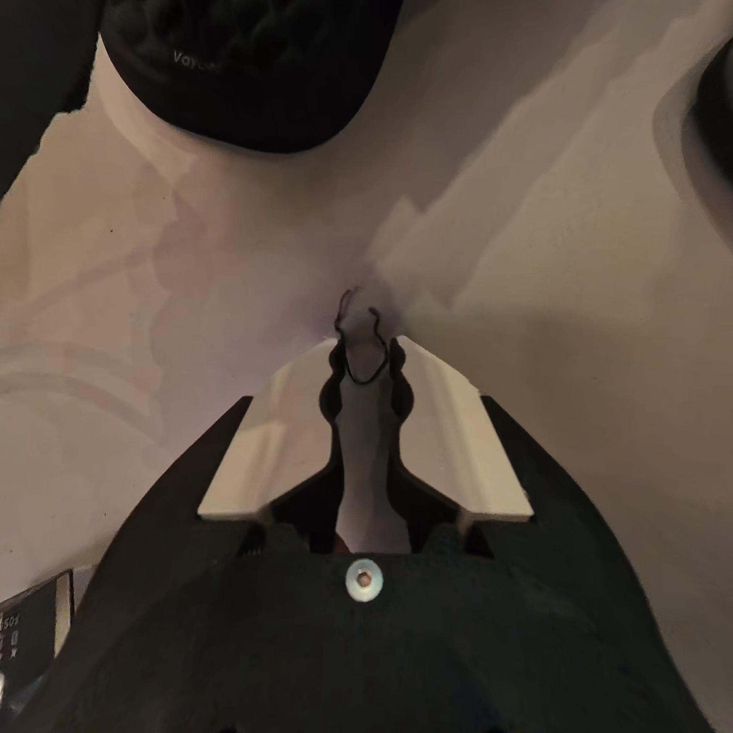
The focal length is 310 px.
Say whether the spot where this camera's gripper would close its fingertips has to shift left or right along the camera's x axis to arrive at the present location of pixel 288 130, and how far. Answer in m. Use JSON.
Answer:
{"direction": "left", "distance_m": 0.034}

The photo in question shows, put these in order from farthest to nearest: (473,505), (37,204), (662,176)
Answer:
(37,204)
(662,176)
(473,505)

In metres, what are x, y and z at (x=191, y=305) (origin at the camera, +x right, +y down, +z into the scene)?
(-0.088, -0.030, 0.155)

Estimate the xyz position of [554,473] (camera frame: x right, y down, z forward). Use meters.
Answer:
(0.043, 0.024, 0.070)

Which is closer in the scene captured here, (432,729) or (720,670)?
(432,729)

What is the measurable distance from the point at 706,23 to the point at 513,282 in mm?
124

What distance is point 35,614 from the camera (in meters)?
0.136

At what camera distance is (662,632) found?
0.144 m

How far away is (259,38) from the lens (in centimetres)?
12.3

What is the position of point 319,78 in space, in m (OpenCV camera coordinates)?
(-0.019, -0.116, 0.124)

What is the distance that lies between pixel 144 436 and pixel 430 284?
0.547 ft

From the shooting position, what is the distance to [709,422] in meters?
0.135

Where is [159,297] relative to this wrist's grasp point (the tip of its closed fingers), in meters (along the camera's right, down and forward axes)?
(-0.106, -0.024, 0.014)

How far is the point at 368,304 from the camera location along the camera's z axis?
147 millimetres

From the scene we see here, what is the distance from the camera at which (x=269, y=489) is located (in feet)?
0.219

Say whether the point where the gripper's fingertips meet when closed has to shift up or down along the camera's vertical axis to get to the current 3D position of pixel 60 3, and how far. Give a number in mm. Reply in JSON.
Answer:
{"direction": "up", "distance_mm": 43}

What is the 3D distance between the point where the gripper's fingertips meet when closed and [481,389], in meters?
0.058

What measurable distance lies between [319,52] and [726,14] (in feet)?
0.535

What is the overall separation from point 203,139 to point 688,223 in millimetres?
221

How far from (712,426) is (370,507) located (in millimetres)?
158

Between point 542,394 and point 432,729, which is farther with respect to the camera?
point 542,394

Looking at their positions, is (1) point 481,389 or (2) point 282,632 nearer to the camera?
(2) point 282,632

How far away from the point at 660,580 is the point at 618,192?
17.6cm

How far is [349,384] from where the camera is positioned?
15.0 cm

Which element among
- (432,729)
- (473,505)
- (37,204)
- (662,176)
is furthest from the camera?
(37,204)

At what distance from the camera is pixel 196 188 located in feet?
0.492

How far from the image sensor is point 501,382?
0.143m
